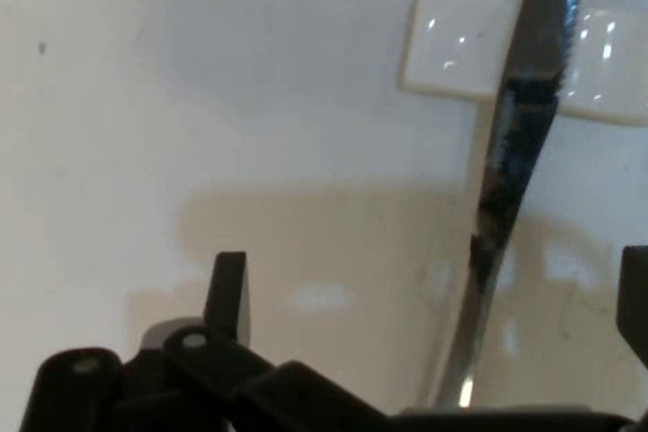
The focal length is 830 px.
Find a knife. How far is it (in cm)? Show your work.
Pixel: (539, 53)
Opposite edges: (492, 123), (545, 136)
Span in the image = sqrt((545 - 492)^2 + (136 - 123)^2) = 55 px
Physical span ≈ 1.6 cm
Distance from the camera = focal length * physical span / span in the image = 830 * 1.6 / 55 = 24.1 cm
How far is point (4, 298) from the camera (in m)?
0.311
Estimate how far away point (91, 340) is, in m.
0.300
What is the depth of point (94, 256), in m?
0.303
